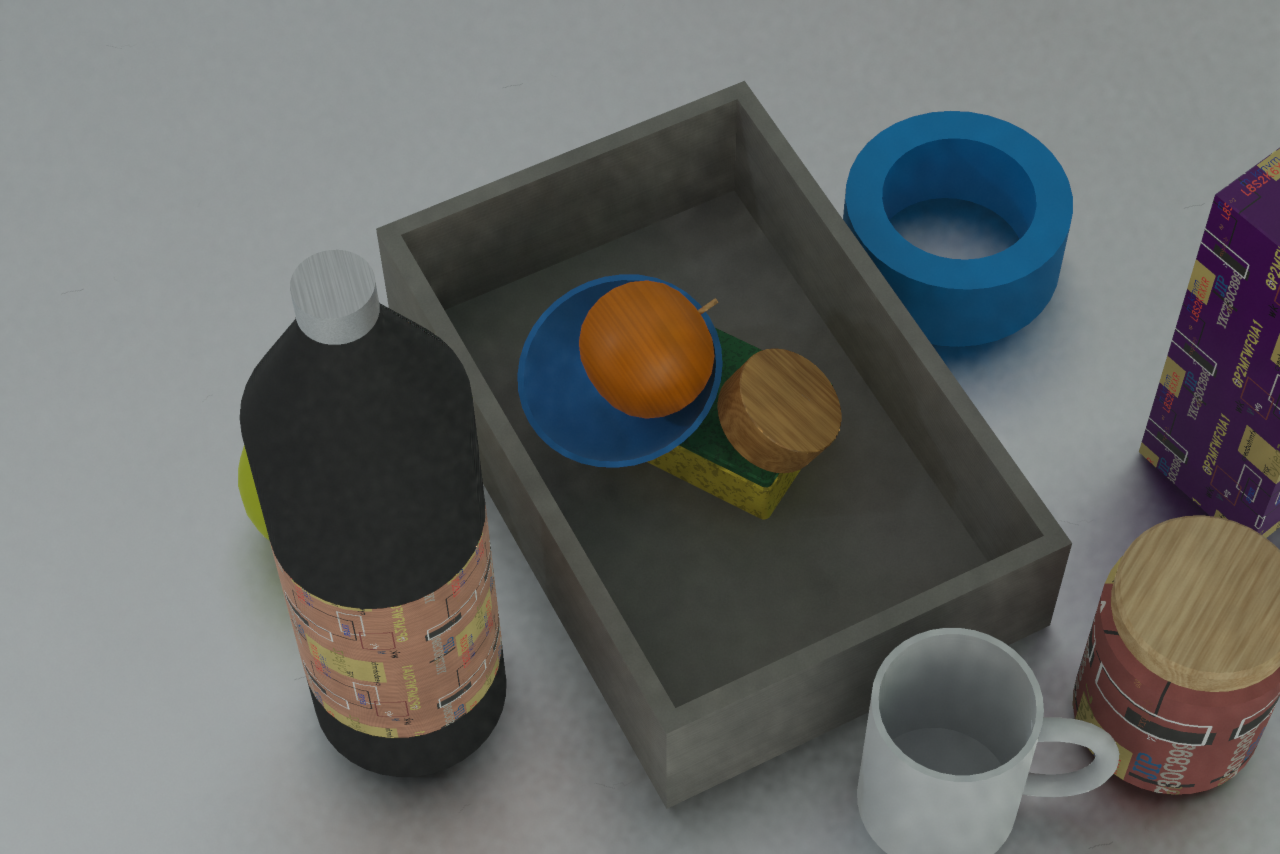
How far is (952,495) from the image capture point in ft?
3.818

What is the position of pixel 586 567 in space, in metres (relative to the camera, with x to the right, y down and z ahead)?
(-0.023, 0.061, 1.073)

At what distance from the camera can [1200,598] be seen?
102.0 centimetres

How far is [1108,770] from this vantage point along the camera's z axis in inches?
41.06

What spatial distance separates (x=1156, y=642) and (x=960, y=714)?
0.378ft

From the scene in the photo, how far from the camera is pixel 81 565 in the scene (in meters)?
1.163

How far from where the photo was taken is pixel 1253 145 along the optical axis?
129.5 cm

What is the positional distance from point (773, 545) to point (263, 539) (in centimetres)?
24.2

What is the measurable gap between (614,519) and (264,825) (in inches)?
8.60

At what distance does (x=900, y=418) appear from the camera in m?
1.187

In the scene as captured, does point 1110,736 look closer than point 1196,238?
Yes

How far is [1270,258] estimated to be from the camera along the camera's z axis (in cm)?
101.8

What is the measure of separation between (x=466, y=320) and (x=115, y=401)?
6.98 inches

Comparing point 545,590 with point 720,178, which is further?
point 720,178

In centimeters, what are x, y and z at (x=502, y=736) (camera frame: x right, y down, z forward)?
(-6.2, 14.0, 111.2)

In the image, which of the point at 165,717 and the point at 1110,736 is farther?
the point at 165,717

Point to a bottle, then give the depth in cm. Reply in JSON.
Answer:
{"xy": [377, 523], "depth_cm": 91.9}

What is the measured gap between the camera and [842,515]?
46.08 inches
